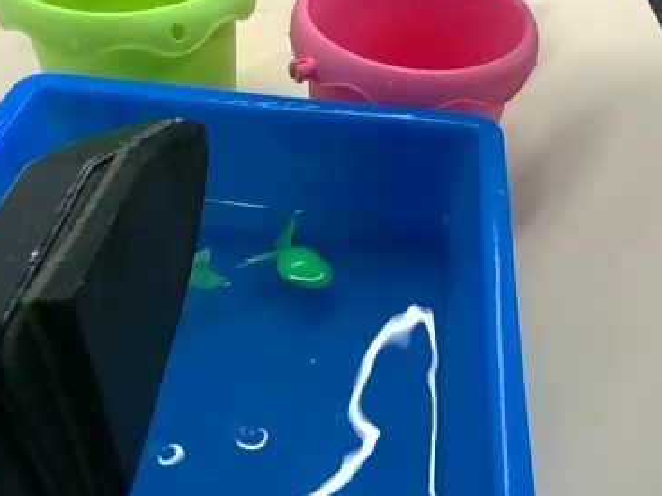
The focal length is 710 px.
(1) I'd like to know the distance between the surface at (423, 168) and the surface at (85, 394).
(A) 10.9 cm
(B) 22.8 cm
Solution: (B) 22.8 cm
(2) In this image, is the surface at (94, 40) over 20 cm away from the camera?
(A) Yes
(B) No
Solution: (A) Yes
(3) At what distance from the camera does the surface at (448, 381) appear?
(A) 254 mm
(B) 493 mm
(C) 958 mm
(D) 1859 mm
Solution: (A) 254 mm
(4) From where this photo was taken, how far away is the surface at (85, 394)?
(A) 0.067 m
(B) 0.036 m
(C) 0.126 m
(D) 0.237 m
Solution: (A) 0.067 m
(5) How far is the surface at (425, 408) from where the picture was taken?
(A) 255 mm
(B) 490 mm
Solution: (A) 255 mm
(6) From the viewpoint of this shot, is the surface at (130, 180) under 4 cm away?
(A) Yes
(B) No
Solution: (B) No
